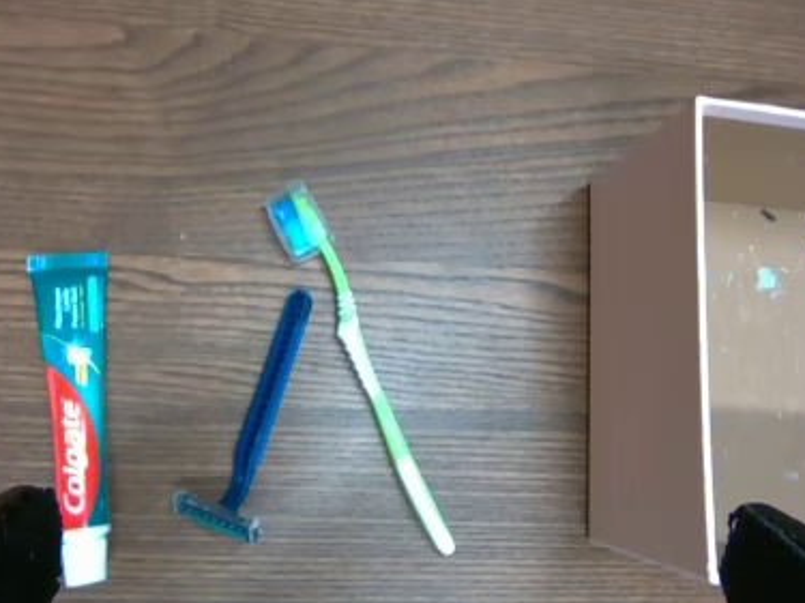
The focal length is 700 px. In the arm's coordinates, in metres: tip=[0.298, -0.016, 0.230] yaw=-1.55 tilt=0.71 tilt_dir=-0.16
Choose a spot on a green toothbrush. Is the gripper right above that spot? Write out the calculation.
Green toothbrush: pixel (293, 211)
Spot straight below the gripper: (306, 471)
Offset right in the image ≈ -0.011 m
Offset up in the image ≈ 0.122 m
Image right, in the arm's axes = (cos(yaw), sin(yaw)) = (cos(-1.55), sin(-1.55)) = (0.021, -1.000)
Image up, in the arm's axes = (-sin(yaw), cos(yaw)) = (1.000, 0.021)
Move = offset right * image right + offset up * image up = -0.011 * (0.021, -1.000) + 0.122 * (1.000, 0.021) = (0.122, 0.014) m
New position = tip + move = (0.298, -0.016) + (0.122, 0.014) = (0.420, -0.002) m
Distance to move = sqrt(0.122^2 + 0.014^2) = 0.123 m
Lined up (within 0.02 m)? 0.123 >= 0.02, so no
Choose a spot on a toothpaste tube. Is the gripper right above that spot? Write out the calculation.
Toothpaste tube: pixel (69, 275)
Spot straight below the gripper: (306, 471)
Offset right in the image ≈ -0.111 m
Offset up in the image ≈ 0.086 m
Image right, in the arm's axes = (cos(yaw), sin(yaw)) = (cos(-1.55), sin(-1.55)) = (0.021, -1.000)
Image up, in the arm's axes = (-sin(yaw), cos(yaw)) = (1.000, 0.021)
Move = offset right * image right + offset up * image up = -0.111 * (0.021, -1.000) + 0.086 * (1.000, 0.021) = (0.084, 0.113) m
New position = tip + move = (0.298, -0.016) + (0.084, 0.113) = (0.382, 0.097) m
Distance to move = sqrt(0.084^2 + 0.113^2) = 0.141 m
Lined up (within 0.02 m)? 0.141 >= 0.02, so no
